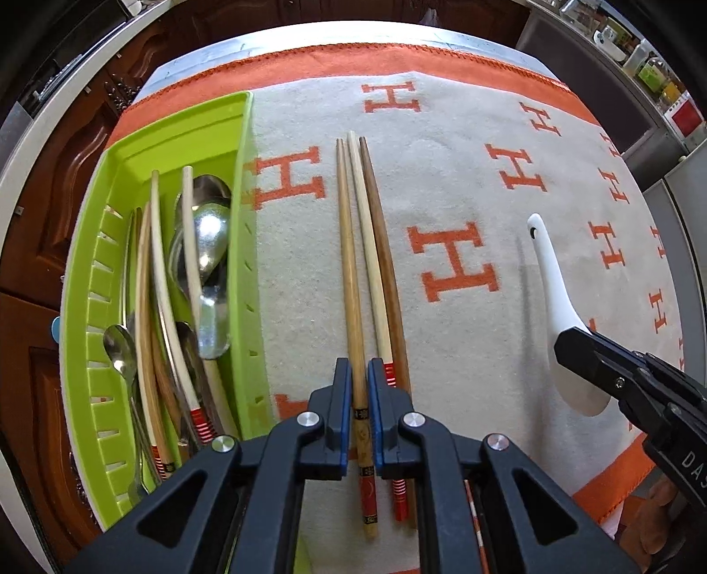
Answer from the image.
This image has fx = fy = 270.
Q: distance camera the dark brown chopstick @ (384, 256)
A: 14.0 cm
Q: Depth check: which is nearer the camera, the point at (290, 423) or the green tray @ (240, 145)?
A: the point at (290, 423)
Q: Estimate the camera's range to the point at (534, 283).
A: 14.4 cm
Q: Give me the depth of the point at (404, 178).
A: 15.6 cm
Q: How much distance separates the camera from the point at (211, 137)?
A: 14.0 cm
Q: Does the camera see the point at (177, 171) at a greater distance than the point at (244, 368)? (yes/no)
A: yes
